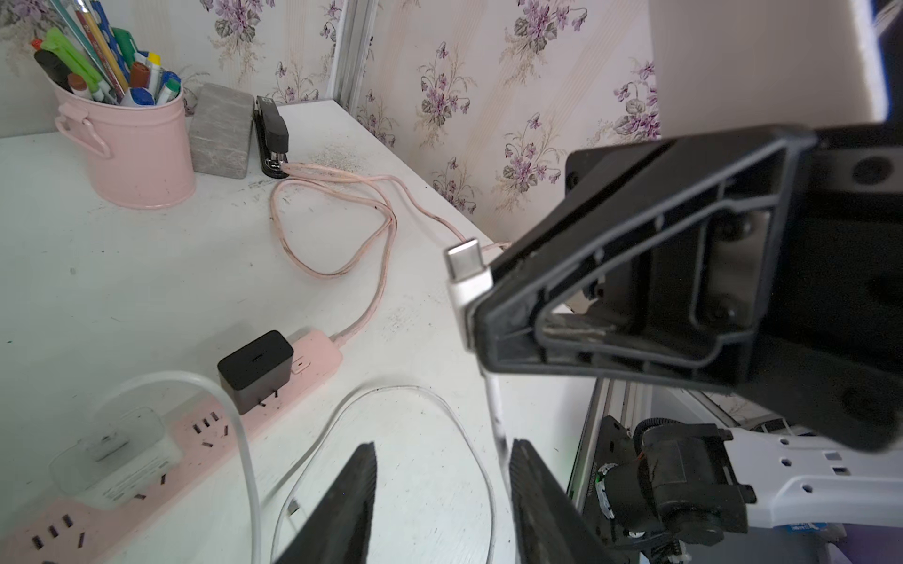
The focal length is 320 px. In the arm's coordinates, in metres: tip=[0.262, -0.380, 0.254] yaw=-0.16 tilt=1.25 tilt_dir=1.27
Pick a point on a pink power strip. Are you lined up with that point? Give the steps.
Pink power strip: at (76, 533)
Where the gripper would land if lowered vertically: (328, 544)
Offset right in the image ≈ -0.153 m
Offset up in the image ≈ -0.002 m
Image right, in the arm's axes = (cos(yaw), sin(yaw)) = (cos(-0.16), sin(-0.16)) = (0.987, -0.159)
Image up, in the arm's axes = (-sin(yaw), cos(yaw)) = (0.159, 0.987)
Move = offset right * image right + offset up * image up = -0.153 * (0.987, -0.159) + (-0.002) * (0.159, 0.987) = (-0.151, 0.022) m
Target = tip + move = (0.262, -0.380) + (-0.151, 0.022) = (0.111, -0.358) m
Length of the move = sqrt((-0.151)^2 + 0.022^2) = 0.153 m
Lined up (within 0.02 m)? 0.153 >= 0.02, so no
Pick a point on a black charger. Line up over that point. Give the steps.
Black charger: at (255, 371)
Where the gripper would land if lowered vertically: (328, 544)
Offset right in the image ≈ -0.086 m
Offset up in the image ≈ 0.087 m
Image right, in the arm's axes = (cos(yaw), sin(yaw)) = (cos(-0.16), sin(-0.16)) = (0.987, -0.159)
Image up, in the arm's axes = (-sin(yaw), cos(yaw)) = (0.159, 0.987)
Move = offset right * image right + offset up * image up = -0.086 * (0.987, -0.159) + 0.087 * (0.159, 0.987) = (-0.071, 0.100) m
Target = tip + move = (0.262, -0.380) + (-0.071, 0.100) = (0.191, -0.280) m
Length of the move = sqrt((-0.071)^2 + 0.100^2) = 0.123 m
Lined up before the move (within 0.02 m)? 0.123 >= 0.02, so no
